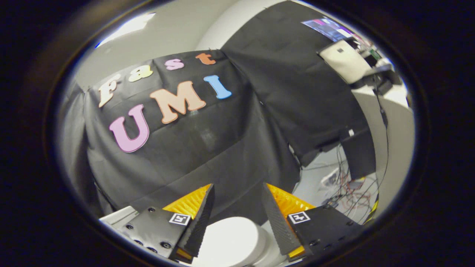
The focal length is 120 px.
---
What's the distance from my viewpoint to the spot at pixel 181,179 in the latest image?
61.2 cm

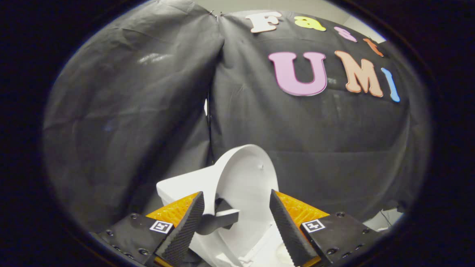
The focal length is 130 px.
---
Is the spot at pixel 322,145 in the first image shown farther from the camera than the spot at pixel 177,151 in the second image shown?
Yes

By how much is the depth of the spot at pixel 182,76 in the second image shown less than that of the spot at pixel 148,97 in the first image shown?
17.5 cm

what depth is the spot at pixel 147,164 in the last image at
35.1 cm

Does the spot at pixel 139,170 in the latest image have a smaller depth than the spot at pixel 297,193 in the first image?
Yes

